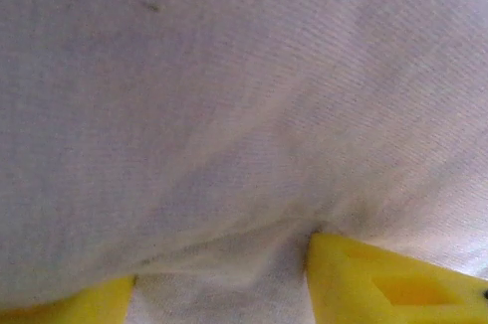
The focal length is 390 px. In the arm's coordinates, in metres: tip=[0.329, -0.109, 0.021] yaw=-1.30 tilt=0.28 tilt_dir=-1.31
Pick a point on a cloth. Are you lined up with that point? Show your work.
Cloth: pixel (163, 75)
Where the gripper would land: (214, 254)
Gap right in the image: about -0.009 m
Gap up in the image: about 0.049 m
Image right, in the arm's axes = (cos(yaw), sin(yaw)) = (cos(-1.30), sin(-1.30)) = (0.267, -0.964)
Image up, in the arm's axes = (-sin(yaw), cos(yaw)) = (0.964, 0.267)
Move = gap right * image right + gap up * image up = -0.009 * (0.267, -0.964) + 0.049 * (0.964, 0.267) = (0.045, 0.022) m
Target = tip + move = (0.329, -0.109) + (0.045, 0.022) = (0.374, -0.087) m
Length of the move = sqrt(0.045^2 + 0.022^2) = 0.050 m
Lined up (within 0.02 m)? 0.050 >= 0.02, so no
